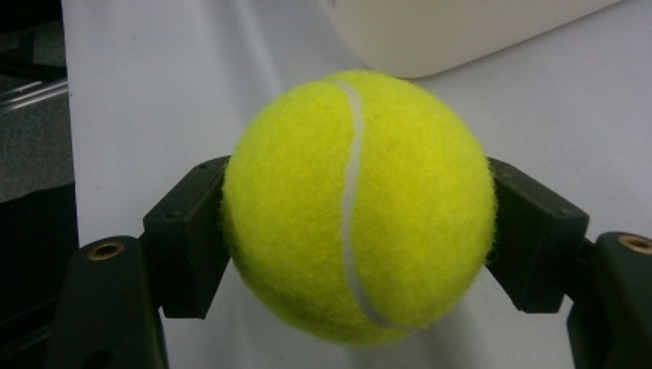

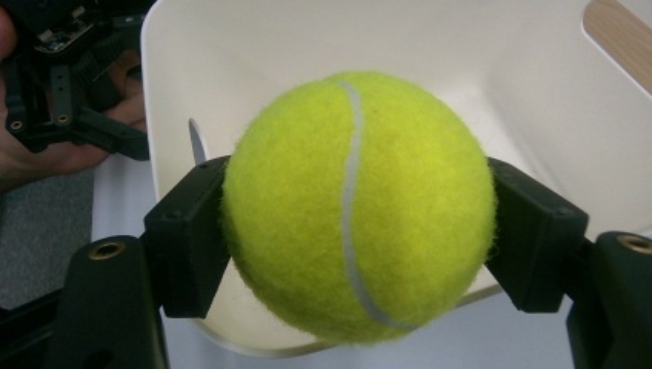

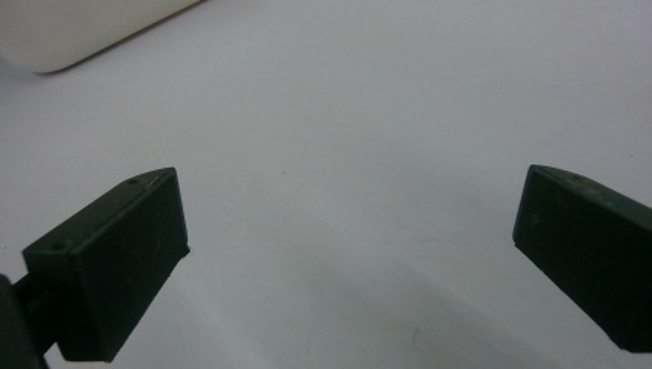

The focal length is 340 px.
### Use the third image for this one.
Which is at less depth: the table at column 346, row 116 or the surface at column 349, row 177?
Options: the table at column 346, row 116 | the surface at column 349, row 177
the surface at column 349, row 177

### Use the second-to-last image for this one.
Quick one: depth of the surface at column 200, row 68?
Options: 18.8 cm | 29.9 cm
18.8 cm

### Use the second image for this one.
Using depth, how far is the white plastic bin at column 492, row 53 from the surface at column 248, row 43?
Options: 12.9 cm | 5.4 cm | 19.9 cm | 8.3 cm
19.9 cm

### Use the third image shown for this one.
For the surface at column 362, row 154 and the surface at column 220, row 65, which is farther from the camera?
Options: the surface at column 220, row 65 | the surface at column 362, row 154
the surface at column 220, row 65

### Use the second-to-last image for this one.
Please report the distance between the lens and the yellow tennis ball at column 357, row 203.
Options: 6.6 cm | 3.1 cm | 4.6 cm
6.6 cm

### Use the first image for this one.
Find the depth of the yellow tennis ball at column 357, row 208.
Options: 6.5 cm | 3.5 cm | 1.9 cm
6.5 cm

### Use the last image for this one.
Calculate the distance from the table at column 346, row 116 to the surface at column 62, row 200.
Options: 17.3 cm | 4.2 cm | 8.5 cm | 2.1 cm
17.3 cm

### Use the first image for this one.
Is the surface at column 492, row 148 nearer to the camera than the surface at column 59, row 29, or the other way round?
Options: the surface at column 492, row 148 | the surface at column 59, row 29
the surface at column 492, row 148

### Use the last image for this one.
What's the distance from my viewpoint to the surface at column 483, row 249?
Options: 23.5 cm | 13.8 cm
13.8 cm

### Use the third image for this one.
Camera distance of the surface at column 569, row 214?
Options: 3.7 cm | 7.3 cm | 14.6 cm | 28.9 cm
7.3 cm

